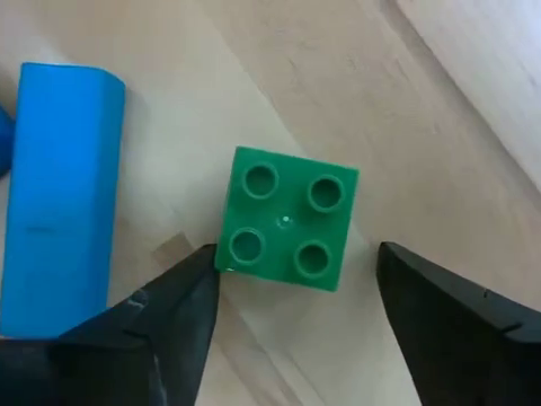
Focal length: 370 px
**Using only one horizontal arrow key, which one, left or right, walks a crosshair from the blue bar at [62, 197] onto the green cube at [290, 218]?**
right

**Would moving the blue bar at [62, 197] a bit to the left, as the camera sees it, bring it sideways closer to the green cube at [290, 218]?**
no

